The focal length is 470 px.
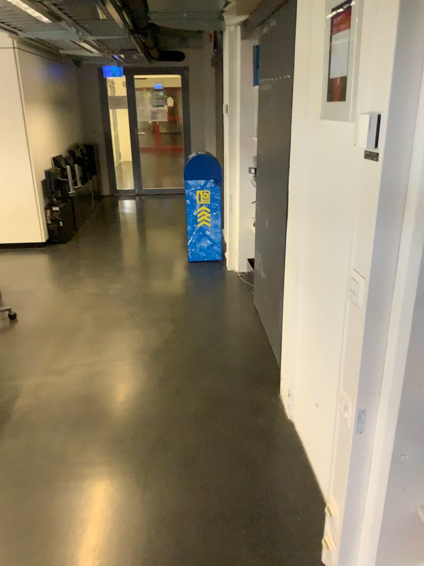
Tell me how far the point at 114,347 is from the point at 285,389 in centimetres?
126

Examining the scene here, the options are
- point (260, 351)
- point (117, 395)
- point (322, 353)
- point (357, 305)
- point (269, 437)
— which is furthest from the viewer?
point (260, 351)

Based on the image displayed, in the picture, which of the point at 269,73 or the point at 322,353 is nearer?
the point at 322,353

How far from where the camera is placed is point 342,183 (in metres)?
1.54

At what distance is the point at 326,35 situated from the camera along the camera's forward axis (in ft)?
5.31

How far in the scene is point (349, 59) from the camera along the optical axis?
1438 mm

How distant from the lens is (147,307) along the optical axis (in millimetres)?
3789

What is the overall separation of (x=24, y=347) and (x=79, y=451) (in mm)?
1208

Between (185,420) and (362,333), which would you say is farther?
(185,420)

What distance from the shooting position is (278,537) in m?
1.78

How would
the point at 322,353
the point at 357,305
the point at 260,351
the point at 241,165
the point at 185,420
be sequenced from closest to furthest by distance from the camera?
the point at 357,305
the point at 322,353
the point at 185,420
the point at 260,351
the point at 241,165

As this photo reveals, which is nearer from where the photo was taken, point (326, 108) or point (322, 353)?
point (326, 108)

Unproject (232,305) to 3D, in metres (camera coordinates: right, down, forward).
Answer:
(0.17, 0.23, 3.82)

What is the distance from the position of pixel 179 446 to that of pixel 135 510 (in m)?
0.41

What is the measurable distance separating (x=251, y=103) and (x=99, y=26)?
138cm

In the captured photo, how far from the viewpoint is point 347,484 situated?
142 centimetres

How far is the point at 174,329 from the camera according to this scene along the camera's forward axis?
11.3 feet

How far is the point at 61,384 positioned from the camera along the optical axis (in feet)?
9.08

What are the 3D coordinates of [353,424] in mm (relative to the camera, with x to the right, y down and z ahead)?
(407, 422, 1343)

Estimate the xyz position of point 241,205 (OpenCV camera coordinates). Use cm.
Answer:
(28, -67, 445)

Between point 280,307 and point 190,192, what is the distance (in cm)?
227

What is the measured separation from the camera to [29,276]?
4.45m

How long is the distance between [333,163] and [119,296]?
107 inches
